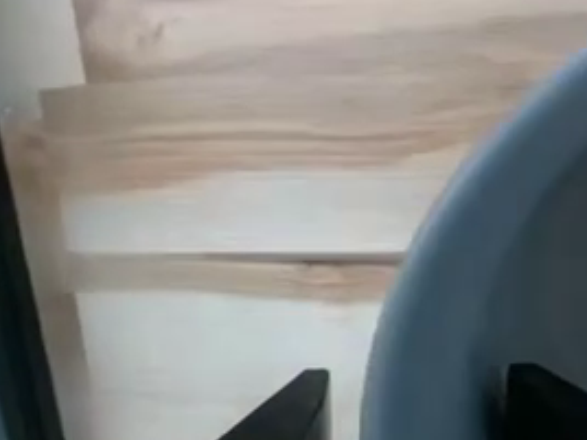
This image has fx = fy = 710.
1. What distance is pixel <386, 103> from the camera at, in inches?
6.1 inches from the camera.
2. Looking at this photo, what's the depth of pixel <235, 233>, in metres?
Estimated at 0.178 metres.
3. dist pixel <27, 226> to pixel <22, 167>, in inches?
Estimated: 0.6 inches.
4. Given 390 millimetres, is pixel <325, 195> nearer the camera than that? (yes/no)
yes
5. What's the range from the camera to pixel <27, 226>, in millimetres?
Its depth is about 202 millimetres.
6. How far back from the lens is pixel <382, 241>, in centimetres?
Somewhere near 16.4 centimetres.
